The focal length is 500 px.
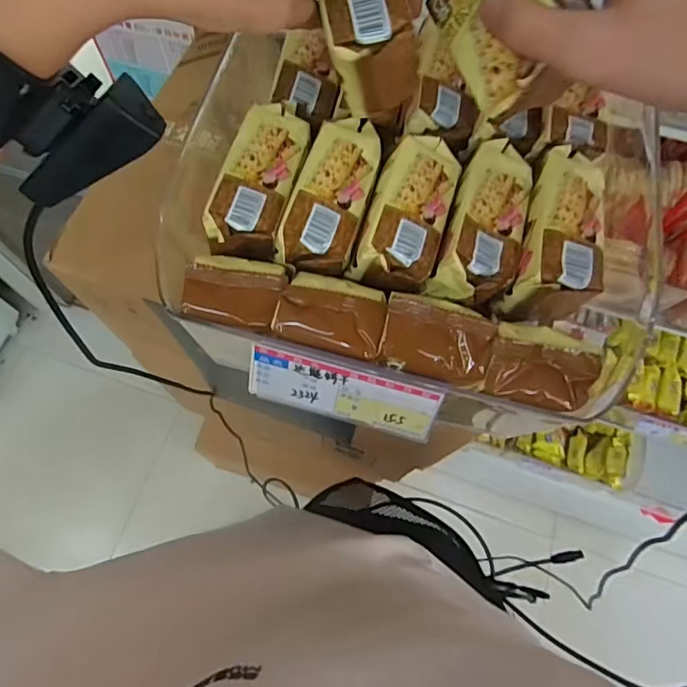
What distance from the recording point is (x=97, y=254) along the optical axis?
0.45m

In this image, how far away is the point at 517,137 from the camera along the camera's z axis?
318 mm

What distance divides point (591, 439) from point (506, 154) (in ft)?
3.31

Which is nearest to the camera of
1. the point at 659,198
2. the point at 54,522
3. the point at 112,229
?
the point at 112,229

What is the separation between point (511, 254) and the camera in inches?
11.53

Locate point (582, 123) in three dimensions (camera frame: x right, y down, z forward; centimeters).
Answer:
(14.8, -13.9, 31.4)

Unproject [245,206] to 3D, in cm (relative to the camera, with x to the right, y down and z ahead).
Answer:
(-5.8, -8.1, 28.4)

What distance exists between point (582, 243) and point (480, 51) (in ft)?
0.38

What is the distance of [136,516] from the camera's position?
1561 millimetres

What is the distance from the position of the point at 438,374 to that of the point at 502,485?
56.79 inches

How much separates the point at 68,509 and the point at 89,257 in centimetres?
140.0

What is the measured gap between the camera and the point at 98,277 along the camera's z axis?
0.45 metres

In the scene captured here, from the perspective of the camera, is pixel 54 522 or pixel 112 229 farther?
pixel 54 522

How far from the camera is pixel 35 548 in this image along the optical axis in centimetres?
149.8

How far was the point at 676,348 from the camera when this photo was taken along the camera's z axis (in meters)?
0.94

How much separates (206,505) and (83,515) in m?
0.37

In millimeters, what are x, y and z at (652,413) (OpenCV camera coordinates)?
(518, 111, 909)

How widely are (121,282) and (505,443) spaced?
948 millimetres

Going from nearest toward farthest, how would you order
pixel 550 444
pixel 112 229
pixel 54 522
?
pixel 112 229 → pixel 550 444 → pixel 54 522

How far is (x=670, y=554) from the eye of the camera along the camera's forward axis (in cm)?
163.1

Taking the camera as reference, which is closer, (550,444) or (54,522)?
(550,444)

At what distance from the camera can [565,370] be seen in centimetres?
28.0

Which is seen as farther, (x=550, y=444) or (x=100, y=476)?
(x=100, y=476)
